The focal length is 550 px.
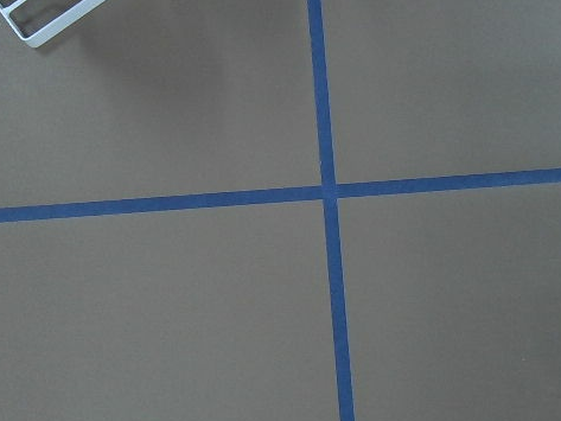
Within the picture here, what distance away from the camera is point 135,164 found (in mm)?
396

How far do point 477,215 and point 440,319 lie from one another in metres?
0.078

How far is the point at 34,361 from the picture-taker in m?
0.385

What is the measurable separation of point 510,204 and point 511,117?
0.063 m

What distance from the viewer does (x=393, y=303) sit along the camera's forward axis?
0.383 metres

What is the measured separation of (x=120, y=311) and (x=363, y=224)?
0.593 feet

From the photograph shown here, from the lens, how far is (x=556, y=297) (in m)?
0.381

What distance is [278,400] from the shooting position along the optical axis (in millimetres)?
379

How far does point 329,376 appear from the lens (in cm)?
37.9

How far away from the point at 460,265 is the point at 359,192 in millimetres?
87

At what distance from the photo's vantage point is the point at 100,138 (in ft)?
1.307

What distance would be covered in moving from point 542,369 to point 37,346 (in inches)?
13.83

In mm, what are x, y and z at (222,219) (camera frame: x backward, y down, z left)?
(-391, 7, 41)

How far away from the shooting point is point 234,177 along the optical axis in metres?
0.394

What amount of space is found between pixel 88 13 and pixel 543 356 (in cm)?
40.6

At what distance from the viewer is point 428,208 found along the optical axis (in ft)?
1.275

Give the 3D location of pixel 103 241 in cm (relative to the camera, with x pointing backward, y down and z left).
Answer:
(-39.1, 2.2, 12.4)

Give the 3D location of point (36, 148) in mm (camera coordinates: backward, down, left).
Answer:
(-398, -44, 174)
